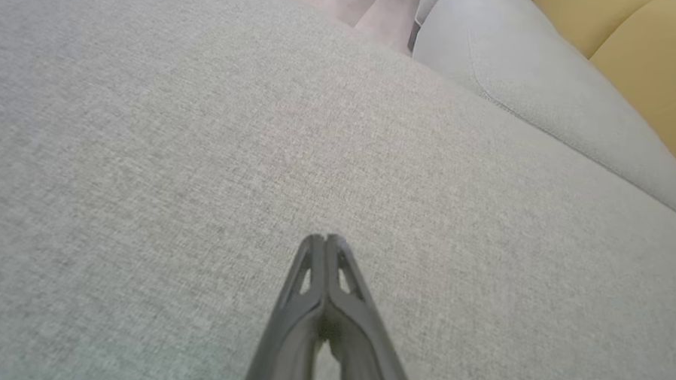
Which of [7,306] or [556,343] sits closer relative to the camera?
[7,306]

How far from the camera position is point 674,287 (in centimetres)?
25.2

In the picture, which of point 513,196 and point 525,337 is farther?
point 513,196

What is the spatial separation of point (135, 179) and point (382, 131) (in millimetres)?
146

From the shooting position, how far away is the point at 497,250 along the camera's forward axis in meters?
0.20

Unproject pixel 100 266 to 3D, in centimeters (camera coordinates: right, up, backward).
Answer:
(-7.8, -2.5, -11.5)

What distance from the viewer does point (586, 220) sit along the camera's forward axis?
26.4 centimetres

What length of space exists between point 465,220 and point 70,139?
19.0 centimetres

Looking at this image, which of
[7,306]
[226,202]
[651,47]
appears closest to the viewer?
[7,306]

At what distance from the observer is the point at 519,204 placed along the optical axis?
23.9cm

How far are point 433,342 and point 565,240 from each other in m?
0.14

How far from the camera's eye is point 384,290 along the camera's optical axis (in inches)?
6.00

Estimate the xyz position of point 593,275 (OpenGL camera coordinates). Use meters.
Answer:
(0.151, -0.050, -0.218)

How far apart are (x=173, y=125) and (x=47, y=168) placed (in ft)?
0.18

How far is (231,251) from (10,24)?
0.17 m

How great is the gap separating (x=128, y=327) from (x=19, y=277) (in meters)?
0.04

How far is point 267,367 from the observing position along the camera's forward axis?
0.06 m

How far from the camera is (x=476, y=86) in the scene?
609 millimetres

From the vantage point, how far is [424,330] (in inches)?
5.79

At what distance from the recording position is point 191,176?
0.500ft

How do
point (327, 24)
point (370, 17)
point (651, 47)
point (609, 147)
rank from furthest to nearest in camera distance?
point (370, 17) > point (651, 47) > point (609, 147) > point (327, 24)

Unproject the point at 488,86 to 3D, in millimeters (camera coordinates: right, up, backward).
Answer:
(239, 163, -604)

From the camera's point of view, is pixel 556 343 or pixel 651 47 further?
pixel 651 47
